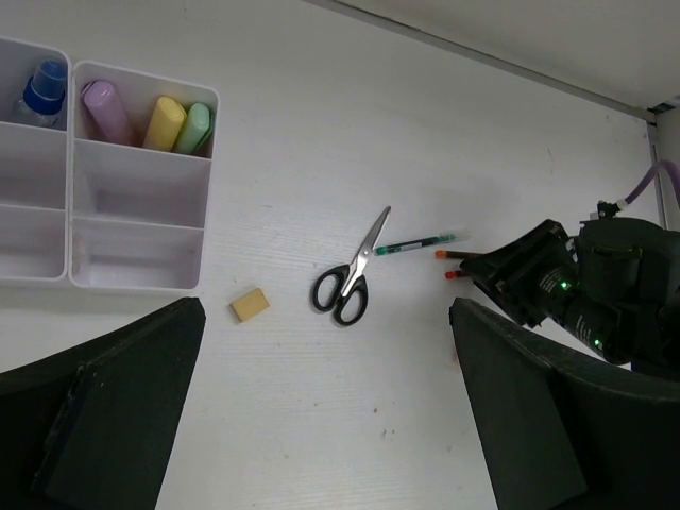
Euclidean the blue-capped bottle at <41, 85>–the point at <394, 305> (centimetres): 38.0
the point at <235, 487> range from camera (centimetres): 39.0
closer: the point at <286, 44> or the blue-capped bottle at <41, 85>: blue-capped bottle at <41, 85>
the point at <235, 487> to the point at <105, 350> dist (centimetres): 35.6
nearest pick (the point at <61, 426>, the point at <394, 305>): point at <61, 426>
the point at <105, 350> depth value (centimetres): 9.5
